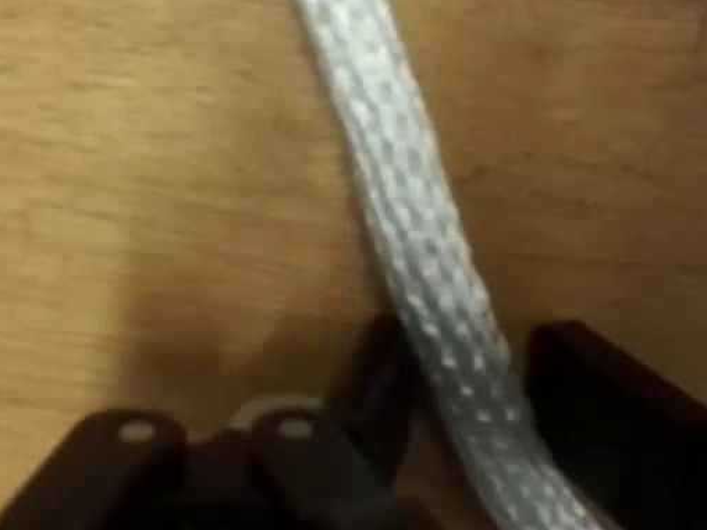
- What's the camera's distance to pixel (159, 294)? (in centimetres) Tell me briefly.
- Depth: 16.6cm.
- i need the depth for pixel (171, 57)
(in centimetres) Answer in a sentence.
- It's about 15.6cm away.
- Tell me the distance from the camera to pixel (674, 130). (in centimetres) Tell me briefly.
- Around 16.2cm.
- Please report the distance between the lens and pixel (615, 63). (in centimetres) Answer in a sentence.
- I'd say 15.9cm.
